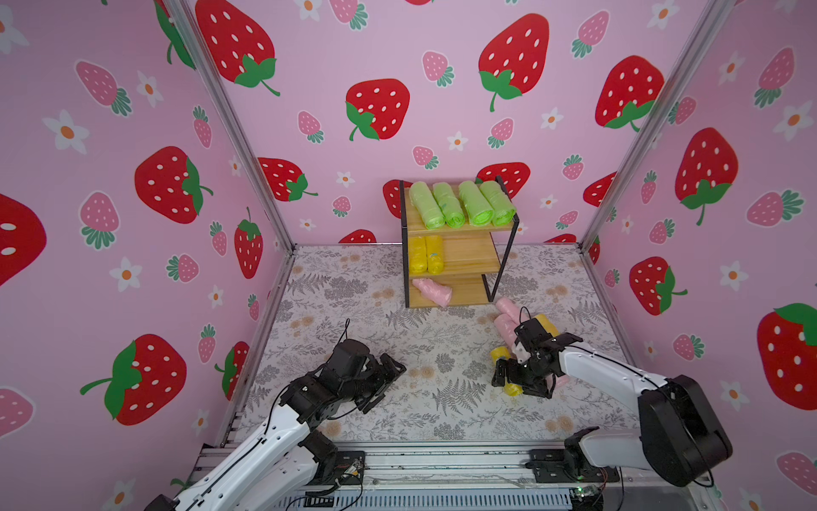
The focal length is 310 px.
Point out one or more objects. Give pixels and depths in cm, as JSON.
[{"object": "green roll", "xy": [481, 213], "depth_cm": 78.3}, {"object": "green roll", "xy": [502, 210], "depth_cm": 77.2}]
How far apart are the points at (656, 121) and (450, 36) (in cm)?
61.6
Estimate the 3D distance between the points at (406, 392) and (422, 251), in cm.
40.4
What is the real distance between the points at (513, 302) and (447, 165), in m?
0.508
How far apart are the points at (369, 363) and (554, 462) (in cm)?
51.0
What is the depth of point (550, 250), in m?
1.221
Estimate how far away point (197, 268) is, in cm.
76.6
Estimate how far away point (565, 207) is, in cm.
113.7
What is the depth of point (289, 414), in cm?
51.3
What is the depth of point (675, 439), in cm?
42.4
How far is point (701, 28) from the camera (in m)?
0.722
